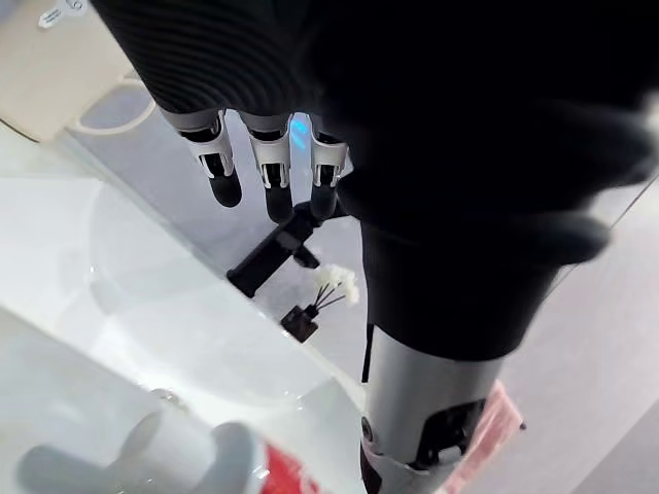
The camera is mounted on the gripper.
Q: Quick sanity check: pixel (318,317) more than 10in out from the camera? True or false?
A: true
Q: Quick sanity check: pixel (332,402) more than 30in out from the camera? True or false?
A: false
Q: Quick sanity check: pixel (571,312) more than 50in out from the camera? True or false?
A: false
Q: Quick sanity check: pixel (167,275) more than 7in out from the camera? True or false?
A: true
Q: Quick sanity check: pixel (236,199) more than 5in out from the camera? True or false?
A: true
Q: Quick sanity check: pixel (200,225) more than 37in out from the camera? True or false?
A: false
